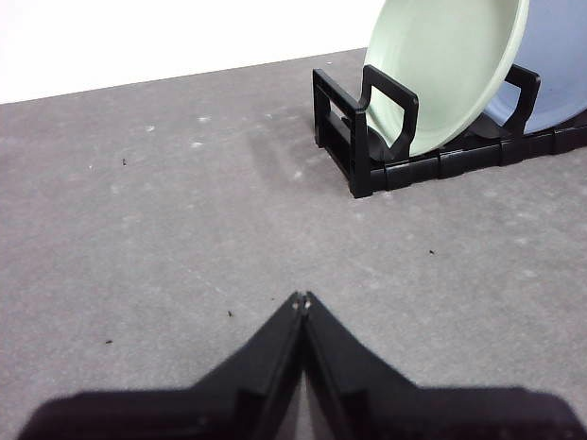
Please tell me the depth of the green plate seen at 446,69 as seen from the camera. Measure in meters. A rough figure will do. 0.38 m
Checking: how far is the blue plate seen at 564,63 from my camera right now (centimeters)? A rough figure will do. 39 cm
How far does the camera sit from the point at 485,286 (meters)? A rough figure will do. 0.27 m
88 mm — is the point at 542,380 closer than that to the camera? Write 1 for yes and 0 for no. 0
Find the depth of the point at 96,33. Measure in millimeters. 628 mm
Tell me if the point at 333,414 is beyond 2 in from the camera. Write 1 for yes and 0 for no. 1
